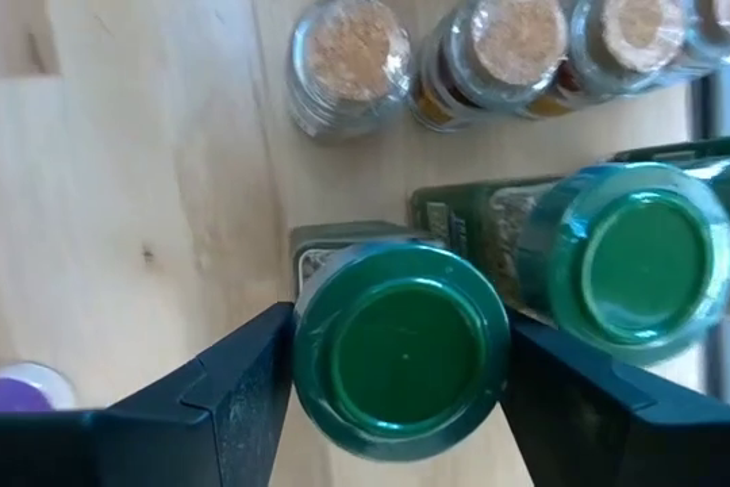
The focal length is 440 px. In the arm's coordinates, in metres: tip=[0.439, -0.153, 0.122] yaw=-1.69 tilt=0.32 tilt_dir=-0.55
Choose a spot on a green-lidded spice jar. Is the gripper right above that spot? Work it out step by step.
Green-lidded spice jar: at (399, 344)
Going straight down, the gripper lands at: (391, 318)
Gap right in the image ≈ -0.004 m
Gap up in the image ≈ 0.001 m
Image right, in the arm's axes = (cos(yaw), sin(yaw)) = (cos(-1.69), sin(-1.69)) = (-0.119, -0.993)
Image up, in the arm's axes = (-sin(yaw), cos(yaw)) = (0.993, -0.119)
Move = gap right × image right + gap up × image up = -0.004 × (-0.119, -0.993) + 0.001 × (0.993, -0.119) = (0.001, 0.004) m
Target = tip + move = (0.439, -0.153) + (0.001, 0.004) = (0.440, -0.149) m
Length of the move = √(0.001² + 0.004²) = 0.004 m
Lined up (within 0.02 m)? 0.004 < 0.02, so yes
